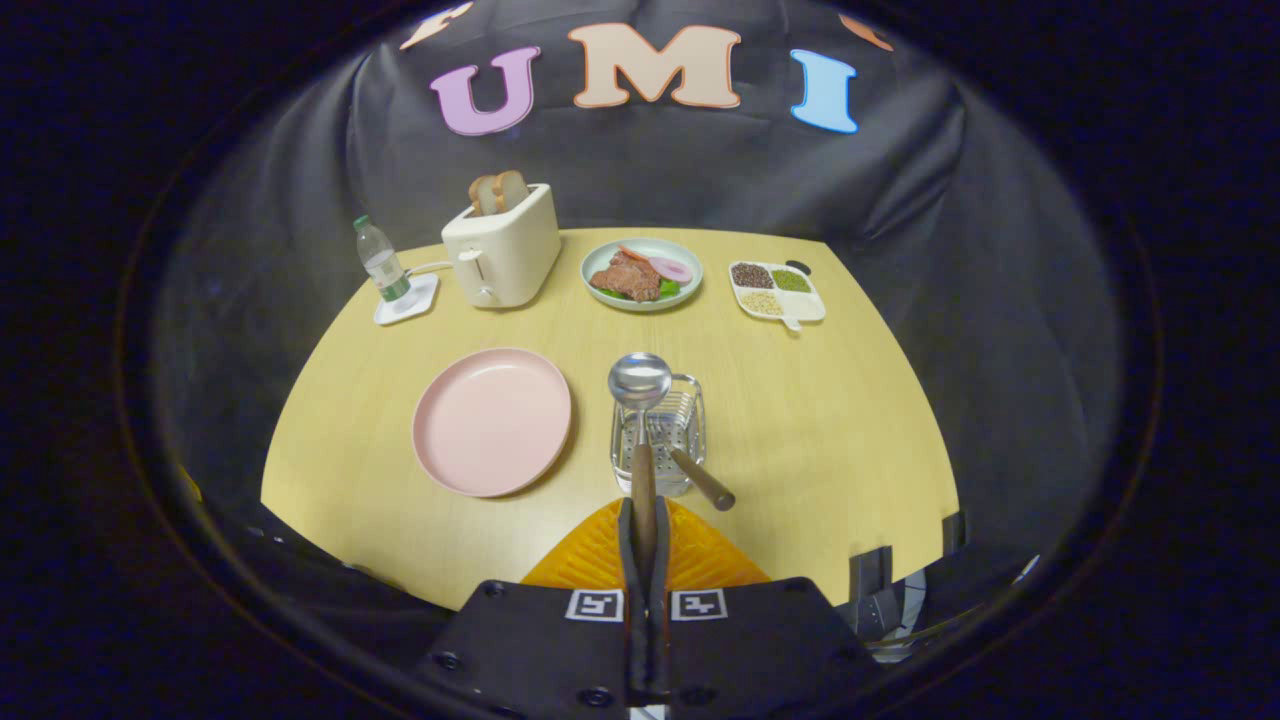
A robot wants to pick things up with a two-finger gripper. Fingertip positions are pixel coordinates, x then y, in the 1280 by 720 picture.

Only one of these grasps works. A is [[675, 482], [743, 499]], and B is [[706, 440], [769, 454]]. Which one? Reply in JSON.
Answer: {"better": "A", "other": "misses"}

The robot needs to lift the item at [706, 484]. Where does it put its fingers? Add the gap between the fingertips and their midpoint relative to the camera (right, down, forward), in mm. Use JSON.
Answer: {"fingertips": [[677, 495], [731, 477]], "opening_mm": 39, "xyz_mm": [37, 85, 200]}

